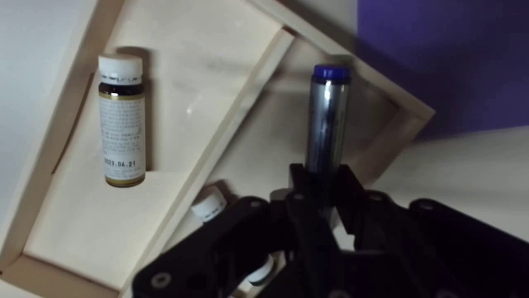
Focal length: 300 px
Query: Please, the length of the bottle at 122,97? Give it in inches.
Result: Measured along its longest side, the bottle at 122,97 is about 3 inches.
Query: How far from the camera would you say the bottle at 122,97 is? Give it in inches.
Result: The photo places the bottle at 122,97 at a depth of 7 inches.
